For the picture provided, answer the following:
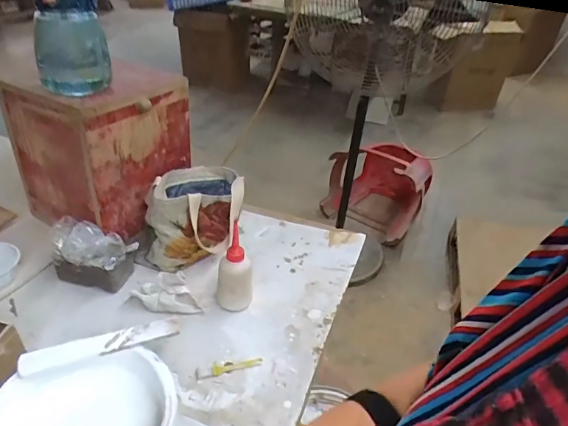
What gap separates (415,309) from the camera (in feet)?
5.765

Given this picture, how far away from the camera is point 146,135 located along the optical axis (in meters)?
0.783

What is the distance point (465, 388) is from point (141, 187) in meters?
0.714

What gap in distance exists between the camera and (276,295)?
30.90 inches

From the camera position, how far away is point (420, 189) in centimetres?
196.3

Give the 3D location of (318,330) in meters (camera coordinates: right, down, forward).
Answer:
(0.057, 0.195, 0.709)

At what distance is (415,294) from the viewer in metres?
1.813

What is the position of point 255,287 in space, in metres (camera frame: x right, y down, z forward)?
(-0.055, 0.141, 0.807)

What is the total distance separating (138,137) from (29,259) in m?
0.317

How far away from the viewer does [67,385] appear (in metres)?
0.527

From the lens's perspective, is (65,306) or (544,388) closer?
(544,388)

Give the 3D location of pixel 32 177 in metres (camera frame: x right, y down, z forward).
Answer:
(-0.497, -0.071, 0.820)

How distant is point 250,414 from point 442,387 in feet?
1.363

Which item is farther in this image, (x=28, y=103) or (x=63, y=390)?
(x=28, y=103)

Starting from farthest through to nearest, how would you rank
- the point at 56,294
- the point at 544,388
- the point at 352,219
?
the point at 352,219 → the point at 56,294 → the point at 544,388

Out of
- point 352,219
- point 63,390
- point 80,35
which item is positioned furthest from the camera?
point 352,219

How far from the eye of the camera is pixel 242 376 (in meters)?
0.645

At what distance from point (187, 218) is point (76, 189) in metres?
0.208

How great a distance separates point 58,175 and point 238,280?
0.393 meters

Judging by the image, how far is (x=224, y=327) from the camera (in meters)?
0.708

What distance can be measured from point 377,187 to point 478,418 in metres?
2.181

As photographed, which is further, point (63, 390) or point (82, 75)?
point (82, 75)

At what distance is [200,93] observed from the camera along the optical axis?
2588 millimetres
